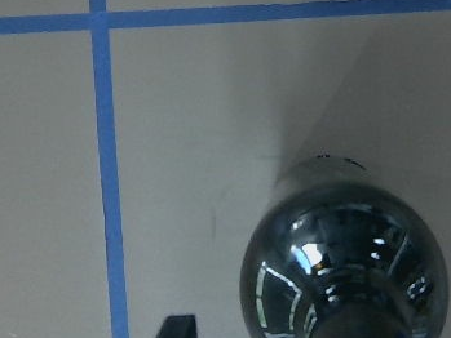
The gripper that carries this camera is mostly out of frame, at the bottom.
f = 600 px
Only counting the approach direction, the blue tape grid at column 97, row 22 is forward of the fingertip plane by 20.0 centimeters.
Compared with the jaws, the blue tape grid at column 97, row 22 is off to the left.
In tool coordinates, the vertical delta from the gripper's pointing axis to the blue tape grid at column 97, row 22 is 9.3 centimeters up.
